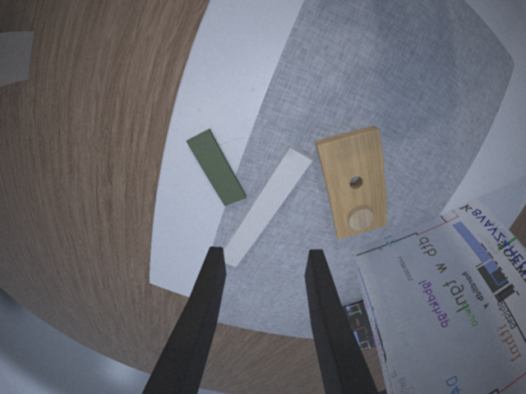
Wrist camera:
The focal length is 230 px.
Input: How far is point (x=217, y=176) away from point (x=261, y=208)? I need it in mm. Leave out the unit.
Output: 52
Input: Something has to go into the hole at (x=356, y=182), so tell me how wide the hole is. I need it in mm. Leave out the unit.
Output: 13
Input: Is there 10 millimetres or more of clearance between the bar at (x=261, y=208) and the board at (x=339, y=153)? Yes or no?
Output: No.
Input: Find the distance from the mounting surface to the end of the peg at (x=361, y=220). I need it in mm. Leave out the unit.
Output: 7
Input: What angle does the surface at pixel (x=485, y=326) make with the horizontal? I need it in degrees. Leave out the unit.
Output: 90
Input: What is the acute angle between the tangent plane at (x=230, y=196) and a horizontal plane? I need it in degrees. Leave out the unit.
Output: 0
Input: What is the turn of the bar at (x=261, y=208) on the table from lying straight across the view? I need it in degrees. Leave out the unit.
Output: 61
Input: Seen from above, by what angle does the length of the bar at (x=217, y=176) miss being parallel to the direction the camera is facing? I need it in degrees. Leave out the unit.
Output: 27
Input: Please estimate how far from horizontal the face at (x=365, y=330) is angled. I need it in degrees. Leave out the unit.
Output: 49
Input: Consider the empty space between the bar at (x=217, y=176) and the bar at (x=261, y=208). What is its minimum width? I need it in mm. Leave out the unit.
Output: 8
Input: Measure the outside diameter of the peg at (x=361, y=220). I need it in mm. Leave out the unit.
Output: 25
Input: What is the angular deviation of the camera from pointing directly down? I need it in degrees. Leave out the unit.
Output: 31
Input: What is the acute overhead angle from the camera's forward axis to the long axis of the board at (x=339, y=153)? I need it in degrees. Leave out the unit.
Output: 22
